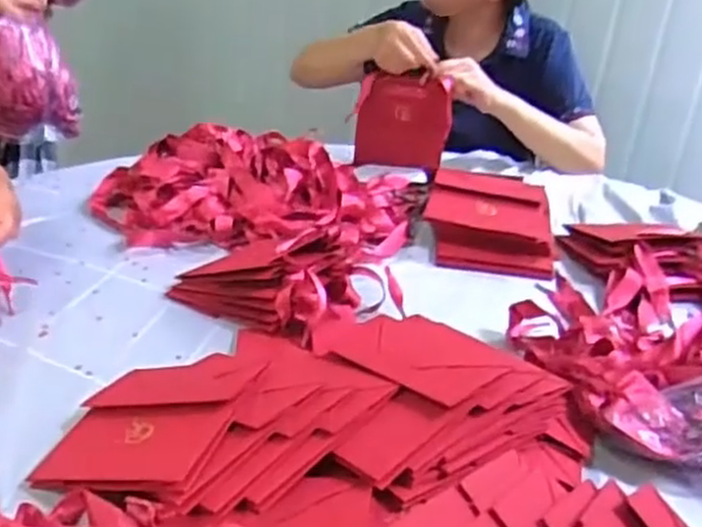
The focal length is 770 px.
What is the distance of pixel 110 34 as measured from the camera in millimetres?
1935

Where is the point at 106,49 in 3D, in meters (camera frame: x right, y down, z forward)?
(-0.624, -0.546, 1.946)

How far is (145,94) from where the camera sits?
78.93 inches

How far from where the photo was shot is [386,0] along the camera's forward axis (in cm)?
187.0

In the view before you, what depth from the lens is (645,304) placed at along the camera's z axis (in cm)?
85.0

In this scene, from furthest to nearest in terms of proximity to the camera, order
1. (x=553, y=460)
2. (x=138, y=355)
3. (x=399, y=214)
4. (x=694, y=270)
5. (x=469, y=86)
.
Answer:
(x=469, y=86)
(x=399, y=214)
(x=694, y=270)
(x=138, y=355)
(x=553, y=460)

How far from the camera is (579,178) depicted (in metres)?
1.270

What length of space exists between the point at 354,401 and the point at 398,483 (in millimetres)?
66

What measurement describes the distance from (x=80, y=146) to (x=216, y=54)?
17.06 inches

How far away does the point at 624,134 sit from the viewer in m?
1.758

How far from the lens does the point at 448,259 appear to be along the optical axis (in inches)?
37.58

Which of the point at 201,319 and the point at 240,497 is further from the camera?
the point at 201,319

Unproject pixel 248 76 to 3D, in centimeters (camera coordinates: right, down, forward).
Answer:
(-26.9, -48.8, 200.4)

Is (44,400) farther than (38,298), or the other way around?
(38,298)

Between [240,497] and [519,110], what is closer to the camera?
[240,497]

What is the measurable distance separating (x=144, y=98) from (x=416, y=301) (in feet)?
4.621

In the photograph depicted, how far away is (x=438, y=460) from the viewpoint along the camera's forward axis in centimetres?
51.5

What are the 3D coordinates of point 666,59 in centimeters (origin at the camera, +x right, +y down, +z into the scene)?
(68.2, -44.2, 171.2)

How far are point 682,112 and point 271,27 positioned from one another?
994 mm

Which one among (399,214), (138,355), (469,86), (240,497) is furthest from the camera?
(469,86)

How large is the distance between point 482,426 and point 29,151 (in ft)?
4.239

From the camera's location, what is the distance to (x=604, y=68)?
1.748m

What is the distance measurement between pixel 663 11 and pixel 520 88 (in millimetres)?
480
